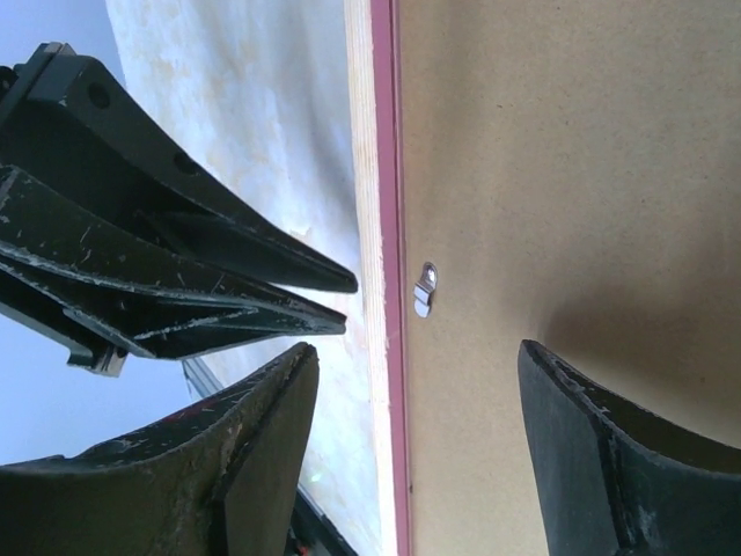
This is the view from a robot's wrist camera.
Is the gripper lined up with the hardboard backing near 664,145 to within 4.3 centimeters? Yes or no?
no
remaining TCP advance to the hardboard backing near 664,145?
~0.9 centimeters
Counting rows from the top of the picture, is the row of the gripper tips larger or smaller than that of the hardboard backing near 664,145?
larger
